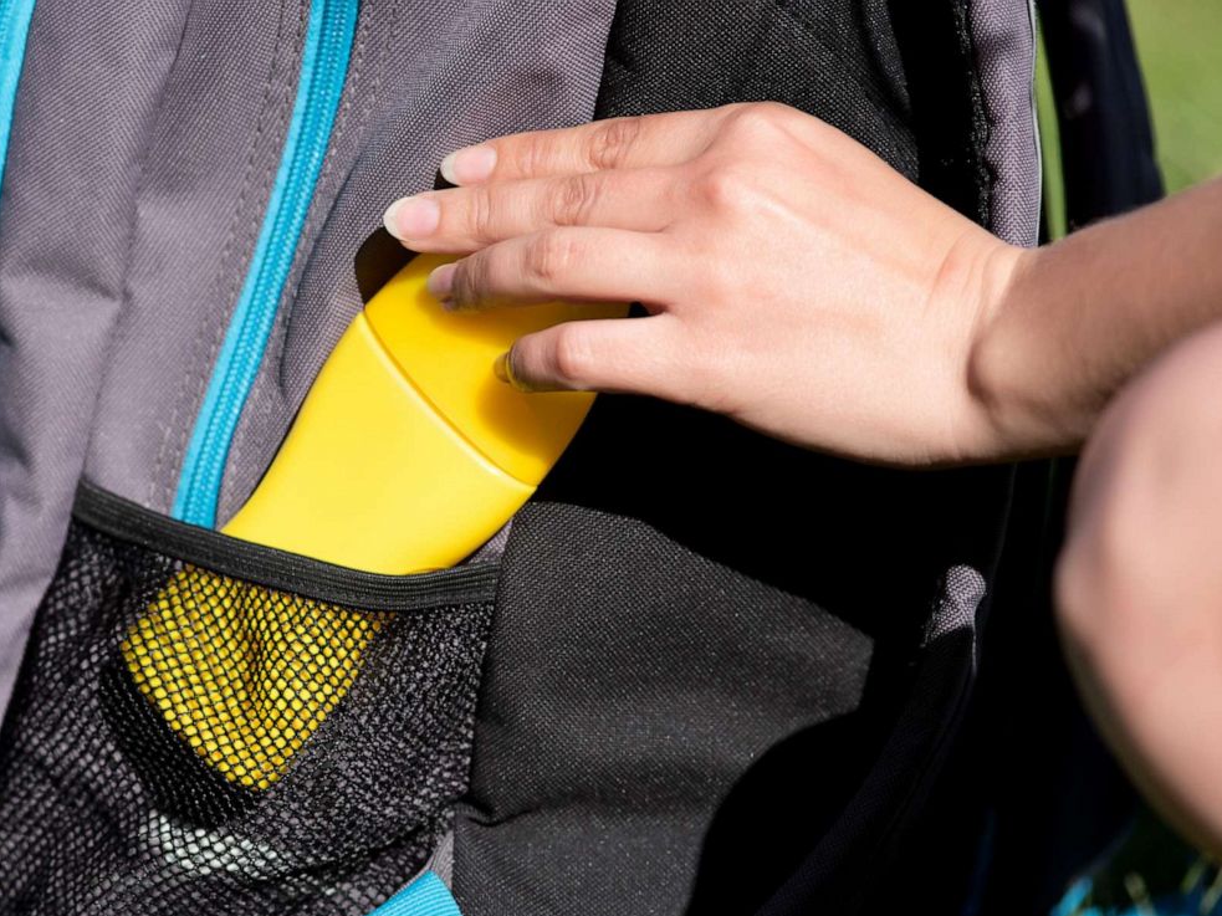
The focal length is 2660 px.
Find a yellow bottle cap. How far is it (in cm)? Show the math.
Position in the image: (469, 364)
Opposite edges: (383, 287), (566, 443)
Apparent size = sqrt((566 - 383)^2 + (443 - 287)^2) = 240 px
Actual size ≈ 6.5 cm
Distance from the camera = focal length * actual size / apparent size = 2660 * 6.5 / 240 = 72.0 cm
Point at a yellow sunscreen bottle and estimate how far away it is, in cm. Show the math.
Position in the image: (362, 508)
Opposite edges: (183, 738), (541, 305)
Apparent size = sqrt((541 - 183)^2 + (738 - 305)^2) = 562 px
Actual size ≈ 15.4 cm
Distance from the camera = focal length * actual size / apparent size = 2660 * 15.4 / 562 = 72.9 cm
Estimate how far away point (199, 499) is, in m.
0.752
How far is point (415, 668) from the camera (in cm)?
73.3
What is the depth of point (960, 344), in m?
0.653
